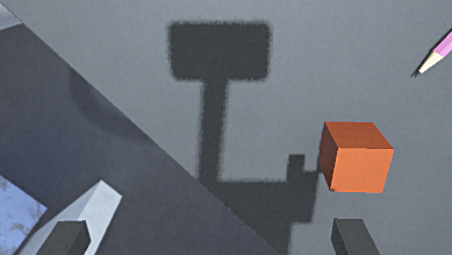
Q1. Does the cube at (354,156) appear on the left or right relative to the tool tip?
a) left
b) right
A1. b

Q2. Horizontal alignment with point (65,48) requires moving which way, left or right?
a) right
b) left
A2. b

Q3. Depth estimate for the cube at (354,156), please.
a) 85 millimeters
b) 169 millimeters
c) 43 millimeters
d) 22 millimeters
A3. b

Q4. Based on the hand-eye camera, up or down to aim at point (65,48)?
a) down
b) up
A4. b

